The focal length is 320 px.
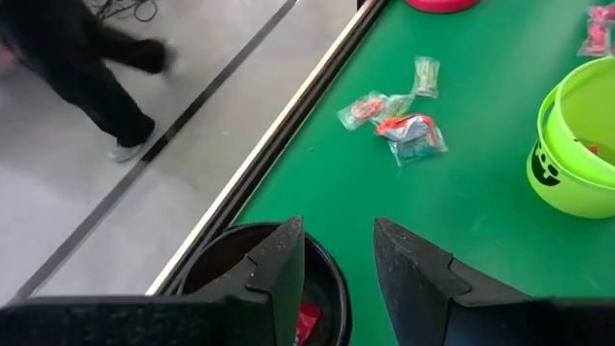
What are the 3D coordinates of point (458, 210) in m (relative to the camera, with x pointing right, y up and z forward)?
(0.184, -0.045, 0.378)

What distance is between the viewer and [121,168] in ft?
5.378

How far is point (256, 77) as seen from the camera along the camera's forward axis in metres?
1.756

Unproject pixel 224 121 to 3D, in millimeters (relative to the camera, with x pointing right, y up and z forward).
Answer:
(-431, 268, 1644)

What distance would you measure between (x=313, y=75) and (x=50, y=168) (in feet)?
6.240

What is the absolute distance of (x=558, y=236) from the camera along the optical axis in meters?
0.343

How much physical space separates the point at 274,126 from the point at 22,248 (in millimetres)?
1746

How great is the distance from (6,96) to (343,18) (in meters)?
2.291

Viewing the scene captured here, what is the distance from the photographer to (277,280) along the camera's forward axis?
0.208 ft

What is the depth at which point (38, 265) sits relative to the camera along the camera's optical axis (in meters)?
1.456

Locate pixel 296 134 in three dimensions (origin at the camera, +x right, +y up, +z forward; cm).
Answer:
(-1.7, 5.7, 47.6)

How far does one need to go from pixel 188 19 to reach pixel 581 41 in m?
2.272

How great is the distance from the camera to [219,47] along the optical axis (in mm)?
1955

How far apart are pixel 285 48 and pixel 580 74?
1.685 meters

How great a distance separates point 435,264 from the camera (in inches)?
2.79

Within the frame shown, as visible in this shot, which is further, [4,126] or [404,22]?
[4,126]

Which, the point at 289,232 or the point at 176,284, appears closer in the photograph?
the point at 289,232

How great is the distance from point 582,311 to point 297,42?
77.03 inches

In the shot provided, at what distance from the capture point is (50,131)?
1.895 metres

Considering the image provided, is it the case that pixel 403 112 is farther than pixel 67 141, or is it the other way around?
pixel 67 141

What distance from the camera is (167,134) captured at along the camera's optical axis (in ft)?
5.532

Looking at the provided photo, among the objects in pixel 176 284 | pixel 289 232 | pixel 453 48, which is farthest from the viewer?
pixel 453 48

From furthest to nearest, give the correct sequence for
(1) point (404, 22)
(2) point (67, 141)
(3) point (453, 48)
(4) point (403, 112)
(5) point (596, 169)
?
(2) point (67, 141) → (1) point (404, 22) → (3) point (453, 48) → (4) point (403, 112) → (5) point (596, 169)
